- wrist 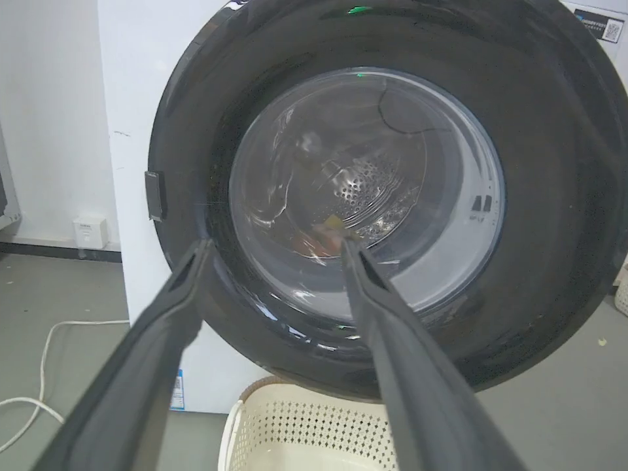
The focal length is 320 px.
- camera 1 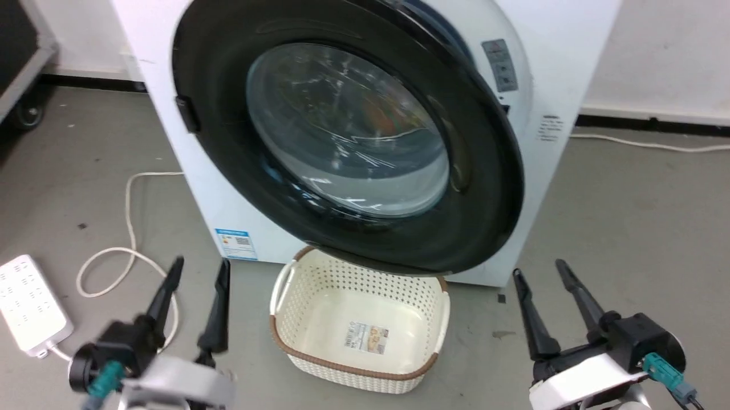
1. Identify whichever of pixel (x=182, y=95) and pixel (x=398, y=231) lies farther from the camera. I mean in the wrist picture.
Of pixel (x=182, y=95) and pixel (x=398, y=231), the camera is farther from pixel (x=398, y=231).
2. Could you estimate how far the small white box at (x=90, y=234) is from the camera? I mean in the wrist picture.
Measured from the camera, the small white box at (x=90, y=234) is 989 millimetres away.
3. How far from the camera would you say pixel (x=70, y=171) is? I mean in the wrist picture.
The camera is separated from pixel (x=70, y=171) by 918 millimetres.
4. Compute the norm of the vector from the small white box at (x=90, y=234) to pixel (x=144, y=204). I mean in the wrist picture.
Pixel (x=144, y=204) lies at a distance from the small white box at (x=90, y=234) of about 775 millimetres.
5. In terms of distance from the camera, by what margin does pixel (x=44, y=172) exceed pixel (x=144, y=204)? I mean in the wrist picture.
Along the optical axis, pixel (x=44, y=172) is offset behind pixel (x=144, y=204) by 501 millimetres.
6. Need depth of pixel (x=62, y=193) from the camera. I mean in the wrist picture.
The camera sees pixel (x=62, y=193) at a depth of 947 millimetres.
